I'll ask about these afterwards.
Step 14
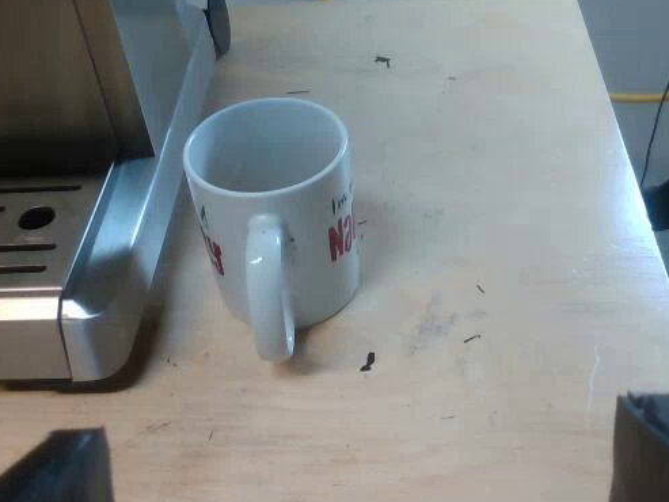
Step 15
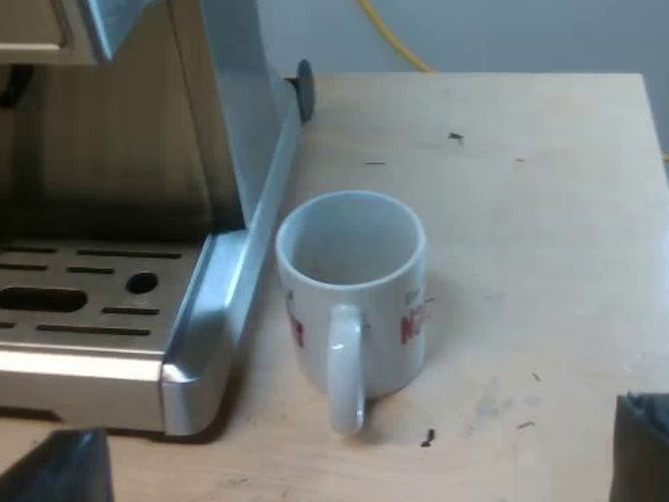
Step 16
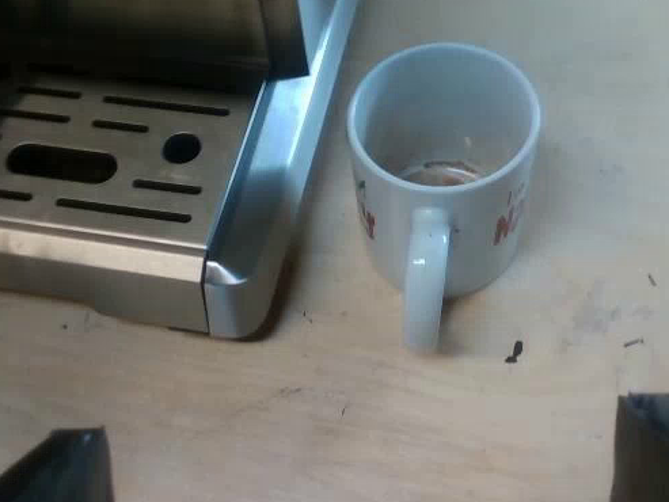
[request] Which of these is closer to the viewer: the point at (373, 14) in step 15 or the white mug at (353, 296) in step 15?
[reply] the white mug at (353, 296) in step 15
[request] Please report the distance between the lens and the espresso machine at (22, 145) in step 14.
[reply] 48.2 cm
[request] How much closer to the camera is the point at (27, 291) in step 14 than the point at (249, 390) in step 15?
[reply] 9.8 cm
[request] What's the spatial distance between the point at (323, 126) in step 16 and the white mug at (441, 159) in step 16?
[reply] 8.3 cm
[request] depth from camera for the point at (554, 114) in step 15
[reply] 69.7 cm
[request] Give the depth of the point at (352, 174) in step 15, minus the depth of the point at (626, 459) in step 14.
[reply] 55.1 cm
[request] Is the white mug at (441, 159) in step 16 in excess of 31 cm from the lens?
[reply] yes
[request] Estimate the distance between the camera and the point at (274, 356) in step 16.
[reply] 40.7 cm
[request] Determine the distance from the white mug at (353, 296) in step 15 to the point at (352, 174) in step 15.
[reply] 23.9 cm
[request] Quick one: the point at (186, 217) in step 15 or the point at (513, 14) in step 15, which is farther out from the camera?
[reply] the point at (513, 14) in step 15
